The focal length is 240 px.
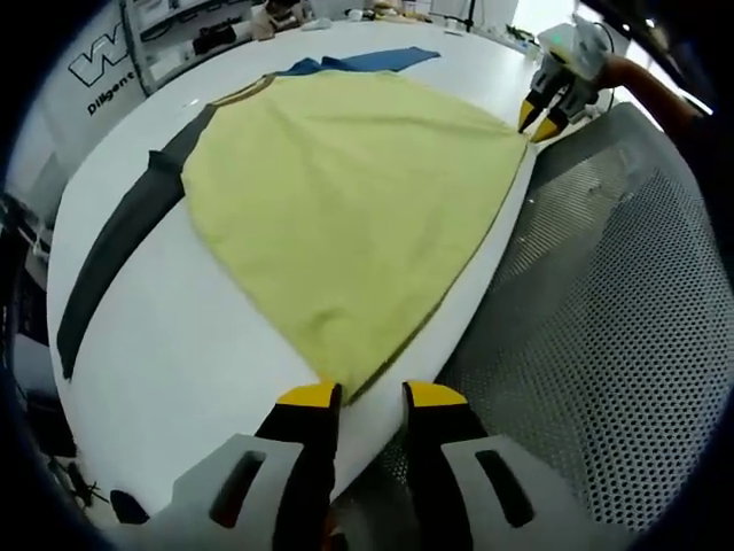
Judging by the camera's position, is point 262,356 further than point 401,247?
No

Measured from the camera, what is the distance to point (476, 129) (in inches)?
9.12

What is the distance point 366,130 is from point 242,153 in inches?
5.02

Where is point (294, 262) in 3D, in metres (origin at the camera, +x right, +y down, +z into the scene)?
(-0.050, -0.009, 0.152)

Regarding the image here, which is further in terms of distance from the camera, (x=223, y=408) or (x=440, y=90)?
(x=440, y=90)

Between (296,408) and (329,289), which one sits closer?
(296,408)

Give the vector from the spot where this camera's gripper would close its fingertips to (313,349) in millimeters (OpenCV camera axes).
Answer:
(-31, -9, 6)

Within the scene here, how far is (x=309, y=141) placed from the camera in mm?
204

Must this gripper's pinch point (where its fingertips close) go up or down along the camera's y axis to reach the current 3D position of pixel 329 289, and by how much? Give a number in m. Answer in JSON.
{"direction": "up", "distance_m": 0.042}

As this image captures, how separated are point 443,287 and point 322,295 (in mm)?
75

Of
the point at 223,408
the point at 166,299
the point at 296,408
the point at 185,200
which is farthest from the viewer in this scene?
the point at 185,200

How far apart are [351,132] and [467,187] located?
0.124m

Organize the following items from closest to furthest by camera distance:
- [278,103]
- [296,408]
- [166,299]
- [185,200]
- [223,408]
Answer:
[296,408] < [223,408] < [166,299] < [185,200] < [278,103]

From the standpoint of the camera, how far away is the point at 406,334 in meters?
0.137

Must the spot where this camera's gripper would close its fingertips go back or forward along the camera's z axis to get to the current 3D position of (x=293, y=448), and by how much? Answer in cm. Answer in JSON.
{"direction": "back", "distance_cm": 6.7}

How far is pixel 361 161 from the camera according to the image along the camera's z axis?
193mm

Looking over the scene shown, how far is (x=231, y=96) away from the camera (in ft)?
0.864

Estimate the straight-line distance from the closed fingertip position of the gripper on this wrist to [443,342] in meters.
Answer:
0.047

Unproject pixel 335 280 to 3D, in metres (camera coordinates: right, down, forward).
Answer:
(-0.023, 0.003, 0.148)

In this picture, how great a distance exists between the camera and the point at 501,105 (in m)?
0.283

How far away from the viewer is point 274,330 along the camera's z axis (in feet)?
0.439

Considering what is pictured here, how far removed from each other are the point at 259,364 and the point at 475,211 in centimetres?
18.7

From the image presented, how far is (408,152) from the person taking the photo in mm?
202

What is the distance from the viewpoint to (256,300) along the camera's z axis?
5.53 inches

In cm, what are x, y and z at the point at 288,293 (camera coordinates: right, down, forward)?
(-5.1, 1.1, 14.3)

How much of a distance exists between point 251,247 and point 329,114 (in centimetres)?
18.0

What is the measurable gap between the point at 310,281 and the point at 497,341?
125 mm
